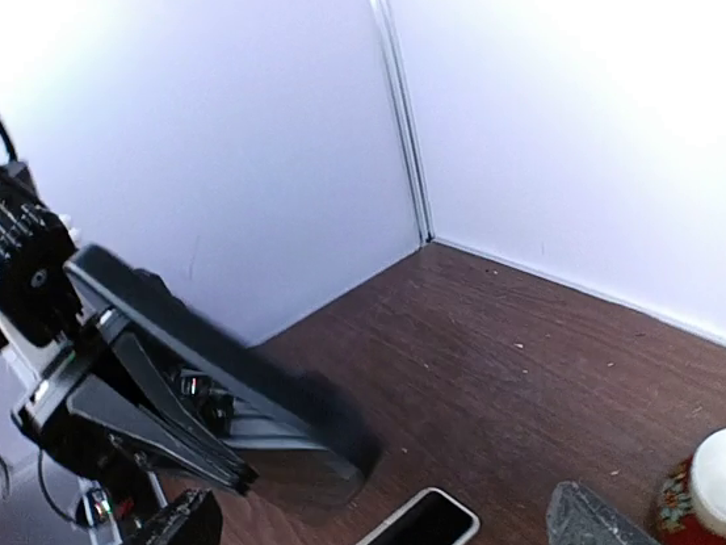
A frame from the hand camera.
Given the surface at (72, 403) and the surface at (150, 497), return the one farther from the camera.
Answer:
The surface at (150, 497)
Is the surface at (103, 20) at a shallower depth than the surface at (492, 89)?
Answer:
Yes
How far are the surface at (150, 497) and the surface at (72, 403) from each other? In inches, please. A rough figure will do.
Answer:
18 inches
the depth at the surface at (552, 326)? In inches, please. A rough figure will do.
Answer:
25 inches
closer to camera: the surface at (8, 461) or the surface at (21, 251)?
Answer:
The surface at (21, 251)
Checking: how far is the surface at (492, 89) from the surface at (103, 20)? In inches, please. A rough figure will do.
Answer:
26 inches
